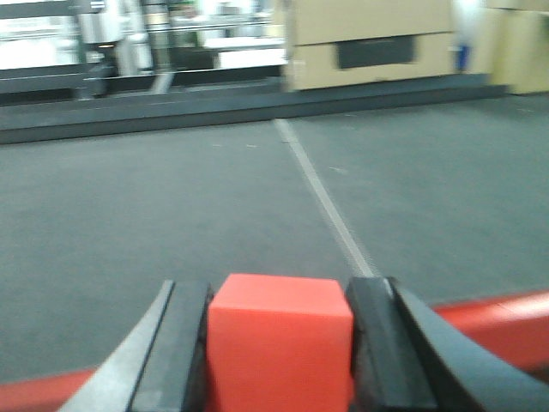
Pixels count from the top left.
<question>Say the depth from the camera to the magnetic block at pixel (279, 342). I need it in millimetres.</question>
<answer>Relative to the camera, the magnetic block at pixel (279, 342) sits at a depth of 99mm.</answer>
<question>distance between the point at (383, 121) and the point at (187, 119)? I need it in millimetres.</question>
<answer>Between the point at (383, 121) and the point at (187, 119), the distance is 558mm.</answer>
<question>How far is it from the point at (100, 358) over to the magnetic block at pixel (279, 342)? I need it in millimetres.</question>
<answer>The direct distance between the point at (100, 358) and the magnetic block at pixel (279, 342) works out to 447mm.</answer>
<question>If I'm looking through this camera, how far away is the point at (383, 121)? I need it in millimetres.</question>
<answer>From the viewpoint of this photo, the point at (383, 121) is 1190mm away.</answer>
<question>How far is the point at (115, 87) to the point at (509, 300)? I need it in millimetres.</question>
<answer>The actual distance between the point at (115, 87) and the point at (509, 300) is close to 1499mm.</answer>
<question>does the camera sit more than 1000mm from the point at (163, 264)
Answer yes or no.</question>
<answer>No</answer>
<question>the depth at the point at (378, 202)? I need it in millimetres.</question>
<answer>The estimated depth of the point at (378, 202) from the camera is 772mm.</answer>
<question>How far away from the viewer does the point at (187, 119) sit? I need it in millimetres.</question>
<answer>By my estimate, the point at (187, 119) is 1233mm from the camera.</answer>
